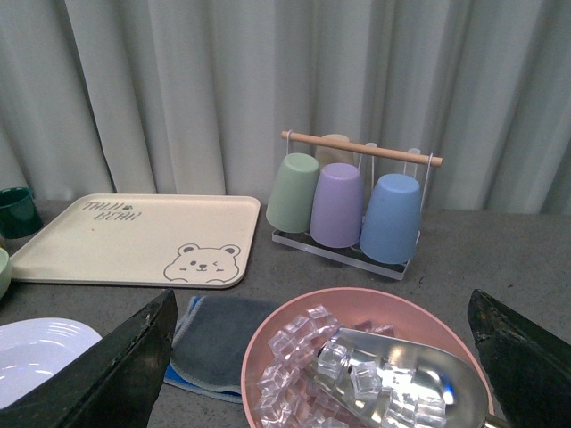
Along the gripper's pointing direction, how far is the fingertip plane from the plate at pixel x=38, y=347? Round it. ~0.20 m
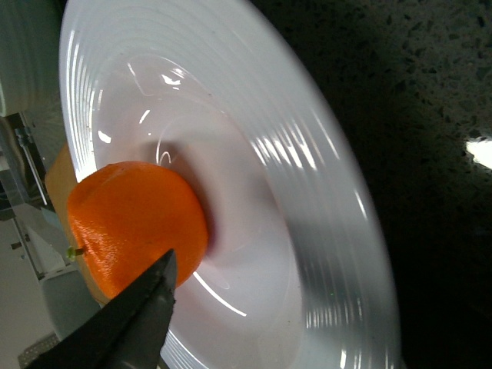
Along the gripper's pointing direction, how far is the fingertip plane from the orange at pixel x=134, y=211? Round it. ~0.03 m
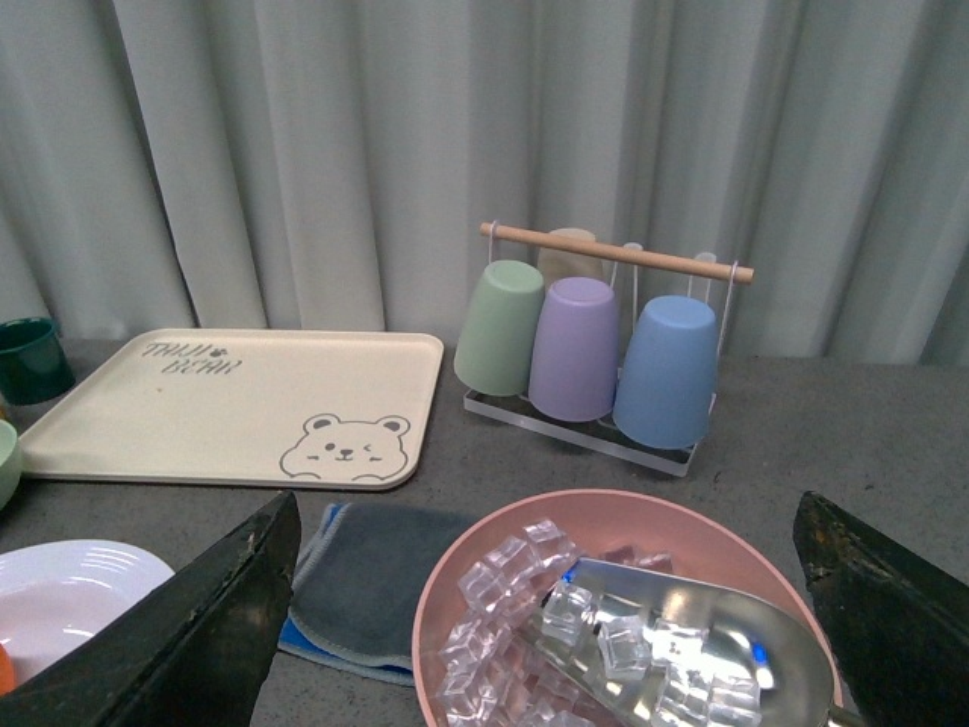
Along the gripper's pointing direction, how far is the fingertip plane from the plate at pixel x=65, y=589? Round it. ~0.20 m
